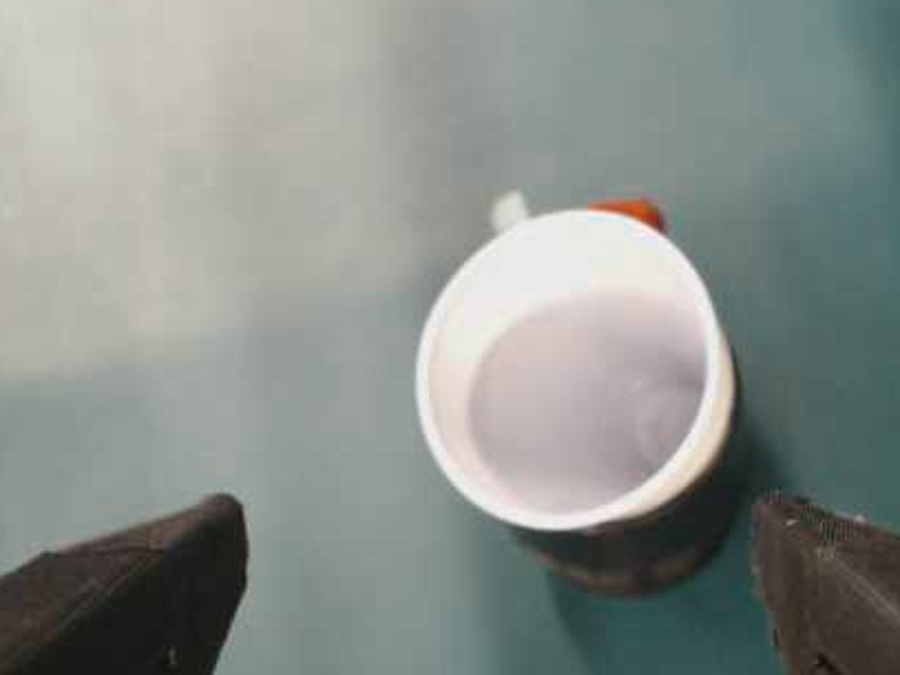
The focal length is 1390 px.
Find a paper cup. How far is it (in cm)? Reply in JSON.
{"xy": [578, 370], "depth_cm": 38.2}
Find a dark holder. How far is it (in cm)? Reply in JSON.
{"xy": [662, 547], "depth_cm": 34.4}
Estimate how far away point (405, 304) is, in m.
0.450
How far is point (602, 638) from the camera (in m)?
0.398
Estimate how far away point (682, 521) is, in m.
0.338
